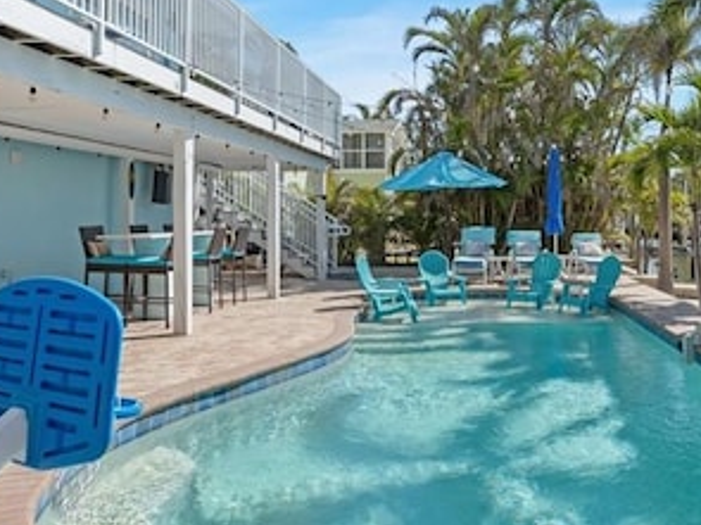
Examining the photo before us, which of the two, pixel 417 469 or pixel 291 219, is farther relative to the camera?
pixel 291 219

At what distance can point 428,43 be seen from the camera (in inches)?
865

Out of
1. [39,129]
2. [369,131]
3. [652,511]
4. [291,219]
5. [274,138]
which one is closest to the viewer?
[652,511]

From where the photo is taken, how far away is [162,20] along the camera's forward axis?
30.2 feet

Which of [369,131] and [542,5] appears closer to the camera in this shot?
[542,5]

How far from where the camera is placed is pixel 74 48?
23.3 feet

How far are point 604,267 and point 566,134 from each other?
8409 mm

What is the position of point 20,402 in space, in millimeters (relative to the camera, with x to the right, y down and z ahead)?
(-1107, 473, 3049)

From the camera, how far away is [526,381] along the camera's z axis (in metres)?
9.15

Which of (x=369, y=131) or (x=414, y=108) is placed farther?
(x=369, y=131)

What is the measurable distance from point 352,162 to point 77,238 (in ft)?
55.8

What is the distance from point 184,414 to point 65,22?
132 inches

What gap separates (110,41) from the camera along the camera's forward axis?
25.6ft

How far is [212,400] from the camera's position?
7.37m

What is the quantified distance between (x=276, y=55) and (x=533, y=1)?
32.8 ft

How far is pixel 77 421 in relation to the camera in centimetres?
294

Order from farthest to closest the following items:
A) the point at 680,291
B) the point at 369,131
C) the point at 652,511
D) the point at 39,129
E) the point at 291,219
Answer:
the point at 369,131, the point at 291,219, the point at 680,291, the point at 39,129, the point at 652,511

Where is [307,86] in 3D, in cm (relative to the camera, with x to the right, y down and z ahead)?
(-78, -347, 1592)

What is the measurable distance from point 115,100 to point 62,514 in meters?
4.61

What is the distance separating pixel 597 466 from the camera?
613cm

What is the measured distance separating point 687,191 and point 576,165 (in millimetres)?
4269

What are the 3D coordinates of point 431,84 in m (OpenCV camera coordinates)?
(2.33, -5.10, 22.53)

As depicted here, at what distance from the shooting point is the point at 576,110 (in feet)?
66.5
